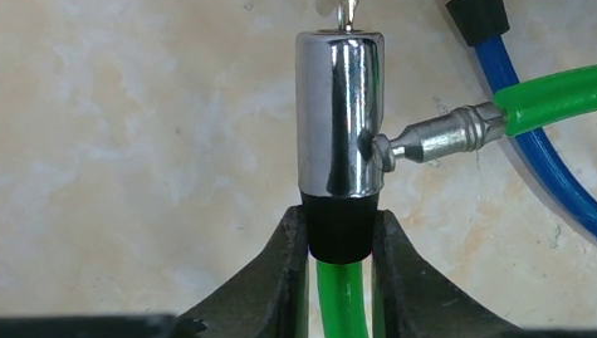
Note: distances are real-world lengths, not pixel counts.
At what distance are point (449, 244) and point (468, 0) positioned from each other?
4.29 inches

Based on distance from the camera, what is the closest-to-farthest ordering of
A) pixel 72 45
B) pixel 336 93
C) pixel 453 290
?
pixel 453 290 < pixel 336 93 < pixel 72 45

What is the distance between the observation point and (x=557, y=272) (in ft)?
0.813

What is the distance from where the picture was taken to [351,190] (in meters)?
0.131

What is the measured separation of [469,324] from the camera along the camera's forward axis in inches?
3.01

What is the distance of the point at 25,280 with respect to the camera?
0.246 metres

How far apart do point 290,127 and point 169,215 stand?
0.066 metres

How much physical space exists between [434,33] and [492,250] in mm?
104

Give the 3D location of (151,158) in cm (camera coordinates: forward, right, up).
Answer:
(24.5, -6.4, 0.5)

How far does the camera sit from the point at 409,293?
91 mm

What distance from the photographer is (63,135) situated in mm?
244

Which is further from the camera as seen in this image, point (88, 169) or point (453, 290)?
point (88, 169)

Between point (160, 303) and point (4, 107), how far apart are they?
0.356 ft

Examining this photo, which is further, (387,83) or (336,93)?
(387,83)

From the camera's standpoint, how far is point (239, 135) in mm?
245

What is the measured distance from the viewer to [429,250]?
247mm

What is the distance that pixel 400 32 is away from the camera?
0.244 meters

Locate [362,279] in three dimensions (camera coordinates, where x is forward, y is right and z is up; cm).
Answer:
(14.6, 1.7, -3.0)

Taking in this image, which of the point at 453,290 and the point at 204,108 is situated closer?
the point at 453,290

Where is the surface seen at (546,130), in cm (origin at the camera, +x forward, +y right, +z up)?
(24.6, 11.7, 1.8)

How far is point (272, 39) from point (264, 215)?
7.9cm

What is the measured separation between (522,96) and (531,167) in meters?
0.129

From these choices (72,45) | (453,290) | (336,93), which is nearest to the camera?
(453,290)
